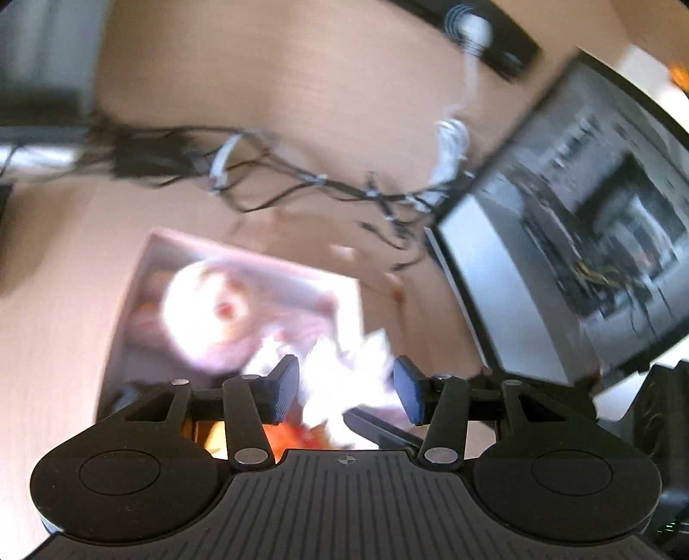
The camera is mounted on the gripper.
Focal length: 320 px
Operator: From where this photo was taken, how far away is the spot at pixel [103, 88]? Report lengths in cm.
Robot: 26.4
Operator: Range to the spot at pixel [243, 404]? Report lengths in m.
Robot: 0.080
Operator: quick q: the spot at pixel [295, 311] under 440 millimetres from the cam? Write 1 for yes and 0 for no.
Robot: 1
